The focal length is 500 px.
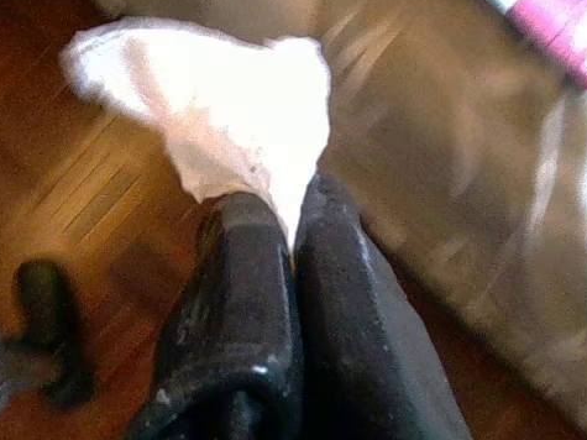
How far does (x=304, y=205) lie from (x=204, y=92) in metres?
0.029

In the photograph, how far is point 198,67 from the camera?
0.088 metres

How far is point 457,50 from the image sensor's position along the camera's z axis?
21.0 centimetres

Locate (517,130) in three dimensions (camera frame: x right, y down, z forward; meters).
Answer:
(0.094, -0.038, 0.219)

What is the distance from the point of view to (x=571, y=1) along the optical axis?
7.40 inches

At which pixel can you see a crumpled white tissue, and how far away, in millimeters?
(214,100), 88 millimeters

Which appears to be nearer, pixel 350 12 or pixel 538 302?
pixel 350 12

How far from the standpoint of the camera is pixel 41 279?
619mm

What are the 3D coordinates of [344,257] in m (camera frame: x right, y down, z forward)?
(0.006, 0.005, 0.065)

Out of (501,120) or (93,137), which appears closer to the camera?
(501,120)

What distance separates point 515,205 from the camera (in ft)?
0.788

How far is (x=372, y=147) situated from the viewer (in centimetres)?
28.5

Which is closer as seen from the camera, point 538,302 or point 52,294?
point 538,302

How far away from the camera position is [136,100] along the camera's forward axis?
0.094 meters

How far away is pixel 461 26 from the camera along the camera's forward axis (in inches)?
8.09

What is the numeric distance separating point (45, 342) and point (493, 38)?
0.594 meters

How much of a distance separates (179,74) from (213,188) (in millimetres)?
21

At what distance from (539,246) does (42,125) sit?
0.603 m
